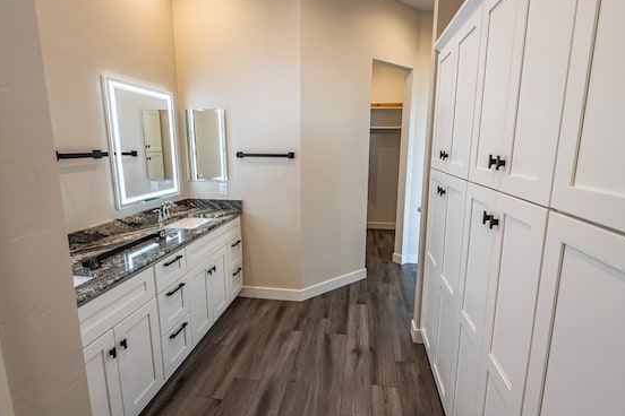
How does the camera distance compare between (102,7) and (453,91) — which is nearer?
(453,91)

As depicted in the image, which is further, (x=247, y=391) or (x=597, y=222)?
(x=247, y=391)

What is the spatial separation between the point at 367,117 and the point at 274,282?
1935 millimetres

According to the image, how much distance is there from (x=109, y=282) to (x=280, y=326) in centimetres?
153

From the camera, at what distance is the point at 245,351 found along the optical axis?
2362mm

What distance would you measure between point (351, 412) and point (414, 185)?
2659 mm

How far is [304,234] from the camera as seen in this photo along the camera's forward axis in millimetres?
2947

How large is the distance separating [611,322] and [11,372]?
3.43 feet

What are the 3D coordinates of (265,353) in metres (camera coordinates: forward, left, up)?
(2.34, 0.34, -1.08)

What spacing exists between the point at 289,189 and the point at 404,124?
5.74ft

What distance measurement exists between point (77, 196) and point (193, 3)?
1.94 metres

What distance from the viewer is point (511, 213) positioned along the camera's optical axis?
3.35ft

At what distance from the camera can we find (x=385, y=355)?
2.30m

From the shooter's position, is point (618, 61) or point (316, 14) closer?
point (618, 61)

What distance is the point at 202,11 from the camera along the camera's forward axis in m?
2.70

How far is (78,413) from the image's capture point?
60 cm

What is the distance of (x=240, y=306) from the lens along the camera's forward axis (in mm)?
2986

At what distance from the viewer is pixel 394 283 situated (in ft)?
11.4

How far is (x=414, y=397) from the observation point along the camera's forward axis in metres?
1.92

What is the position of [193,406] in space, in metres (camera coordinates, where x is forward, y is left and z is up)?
(1.87, 0.69, -1.16)

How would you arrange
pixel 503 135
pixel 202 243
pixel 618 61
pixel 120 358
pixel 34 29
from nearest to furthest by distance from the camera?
pixel 34 29, pixel 618 61, pixel 503 135, pixel 120 358, pixel 202 243

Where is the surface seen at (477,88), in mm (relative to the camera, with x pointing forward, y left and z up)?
(1322, -734, 532)

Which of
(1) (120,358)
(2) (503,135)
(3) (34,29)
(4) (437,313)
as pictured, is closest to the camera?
(3) (34,29)
